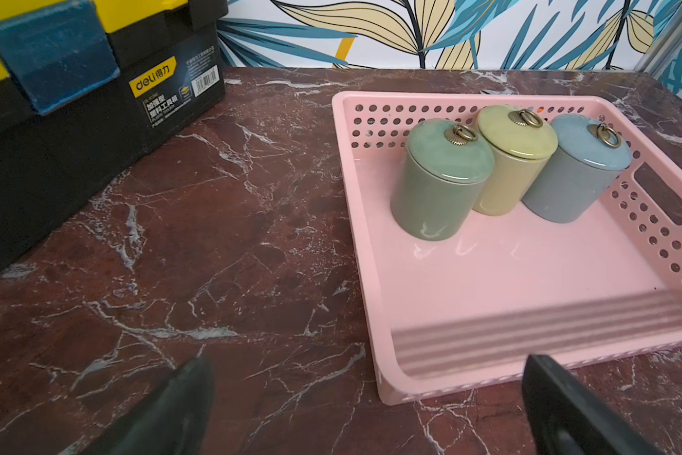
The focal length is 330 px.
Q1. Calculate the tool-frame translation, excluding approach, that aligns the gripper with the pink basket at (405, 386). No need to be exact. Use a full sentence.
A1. The in-plane displacement from the gripper axis to the pink basket at (405, 386) amounts to 2 centimeters right and 7 centimeters down.

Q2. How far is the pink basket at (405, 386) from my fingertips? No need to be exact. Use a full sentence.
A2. The straight-line distance between the gripper tips and the pink basket is 9 centimeters.

